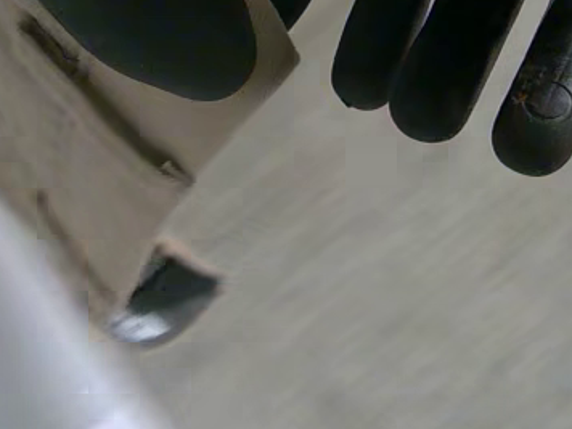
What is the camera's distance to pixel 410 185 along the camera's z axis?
0.620 m

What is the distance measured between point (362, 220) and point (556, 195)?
0.631 ft

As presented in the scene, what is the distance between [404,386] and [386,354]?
0.035m

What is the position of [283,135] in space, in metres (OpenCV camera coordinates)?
(-0.002, -0.080, 0.638)

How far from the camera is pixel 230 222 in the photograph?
0.643m

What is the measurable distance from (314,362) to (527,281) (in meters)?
0.221

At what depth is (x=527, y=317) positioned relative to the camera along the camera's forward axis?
60.3 cm

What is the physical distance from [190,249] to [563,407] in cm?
39.0

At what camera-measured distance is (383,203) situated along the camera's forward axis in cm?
62.4

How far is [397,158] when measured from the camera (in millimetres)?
623

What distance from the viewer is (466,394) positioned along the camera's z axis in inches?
24.01

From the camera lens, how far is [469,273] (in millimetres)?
611

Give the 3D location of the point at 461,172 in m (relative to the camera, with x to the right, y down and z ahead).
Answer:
(0.174, -0.041, 0.615)

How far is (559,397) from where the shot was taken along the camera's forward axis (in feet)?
1.962

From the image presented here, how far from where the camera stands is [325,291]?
2.065ft

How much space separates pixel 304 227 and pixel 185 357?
172mm

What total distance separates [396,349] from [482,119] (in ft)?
0.792

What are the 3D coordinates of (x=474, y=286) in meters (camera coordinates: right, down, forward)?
(0.184, 0.070, 0.610)
